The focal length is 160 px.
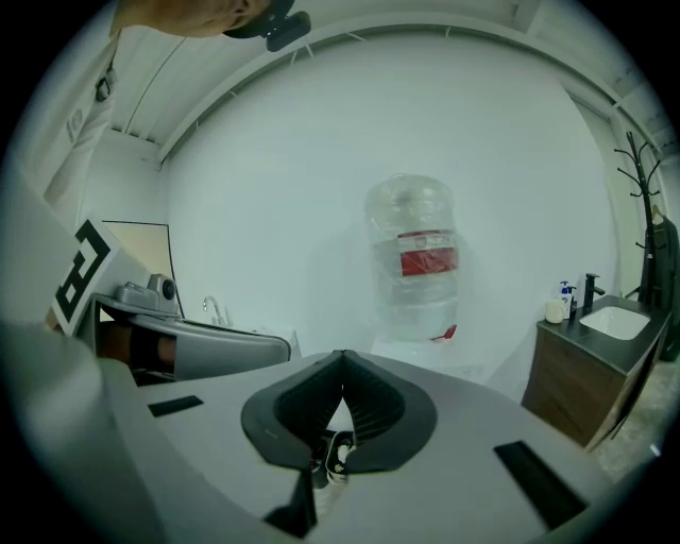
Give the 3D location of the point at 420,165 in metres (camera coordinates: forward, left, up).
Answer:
(0.541, -0.316, 0.426)

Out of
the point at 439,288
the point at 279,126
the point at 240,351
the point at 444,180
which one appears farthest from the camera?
the point at 279,126

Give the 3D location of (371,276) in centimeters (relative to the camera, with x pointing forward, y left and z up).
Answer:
(62.2, -11.6, -2.3)

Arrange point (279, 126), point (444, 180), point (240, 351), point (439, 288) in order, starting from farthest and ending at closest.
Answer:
point (279, 126), point (444, 180), point (439, 288), point (240, 351)

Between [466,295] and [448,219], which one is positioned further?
[466,295]

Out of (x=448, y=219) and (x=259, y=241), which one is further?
(x=259, y=241)

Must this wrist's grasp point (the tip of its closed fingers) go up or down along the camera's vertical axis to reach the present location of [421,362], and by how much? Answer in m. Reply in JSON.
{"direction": "down", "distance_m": 0.174}

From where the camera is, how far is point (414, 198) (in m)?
0.352

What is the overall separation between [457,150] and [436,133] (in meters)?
0.118

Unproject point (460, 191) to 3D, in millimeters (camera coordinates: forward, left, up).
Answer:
(509, -467, 311)

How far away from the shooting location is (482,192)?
1.583ft

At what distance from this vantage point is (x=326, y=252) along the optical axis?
0.665 m

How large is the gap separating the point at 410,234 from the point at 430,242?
50 mm

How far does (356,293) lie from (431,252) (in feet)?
1.198

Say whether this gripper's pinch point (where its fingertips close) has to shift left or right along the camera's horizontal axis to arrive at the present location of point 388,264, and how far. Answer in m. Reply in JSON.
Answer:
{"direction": "right", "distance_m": 0.122}

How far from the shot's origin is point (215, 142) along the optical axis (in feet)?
2.779

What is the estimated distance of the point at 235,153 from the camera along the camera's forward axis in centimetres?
79.0

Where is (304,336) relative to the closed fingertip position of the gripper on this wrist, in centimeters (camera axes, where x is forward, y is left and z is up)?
(61.6, 17.0, -25.8)

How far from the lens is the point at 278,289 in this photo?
74.0 centimetres

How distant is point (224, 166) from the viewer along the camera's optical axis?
32.31 inches

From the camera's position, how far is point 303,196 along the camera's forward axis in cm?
67.9

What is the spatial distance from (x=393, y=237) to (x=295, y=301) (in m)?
0.533

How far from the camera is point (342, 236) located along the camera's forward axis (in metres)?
0.642

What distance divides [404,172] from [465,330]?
0.687m

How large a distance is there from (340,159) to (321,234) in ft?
1.131

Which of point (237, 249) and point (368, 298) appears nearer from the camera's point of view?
point (368, 298)

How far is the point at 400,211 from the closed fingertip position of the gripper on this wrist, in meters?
0.354
